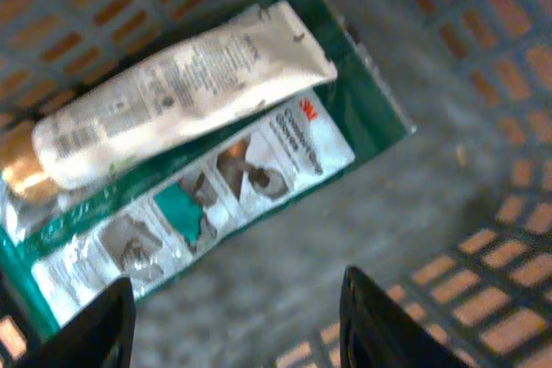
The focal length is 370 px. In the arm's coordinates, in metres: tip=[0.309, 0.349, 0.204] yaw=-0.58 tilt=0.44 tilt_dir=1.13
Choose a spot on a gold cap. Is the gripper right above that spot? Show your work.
Gold cap: pixel (25, 164)
Where the gripper would land: (243, 208)
Error right in the picture ≈ -0.132 m
Error up in the picture ≈ 0.030 m
Picture right, in the arm's axes = (cos(yaw), sin(yaw)) = (cos(-0.58), sin(-0.58)) = (0.836, -0.548)
Picture up, in the arm's axes = (-sin(yaw), cos(yaw)) = (0.548, 0.836)
Move = error right * picture right + error up * picture up = -0.132 * (0.836, -0.548) + 0.030 * (0.548, 0.836) = (-0.094, 0.097) m
New position = tip + move = (0.309, 0.349) + (-0.094, 0.097) = (0.215, 0.446) m
Length of the move = sqrt((-0.094)^2 + 0.097^2) = 0.135 m
Lined up (within 0.02 m)? 0.135 >= 0.02, so no
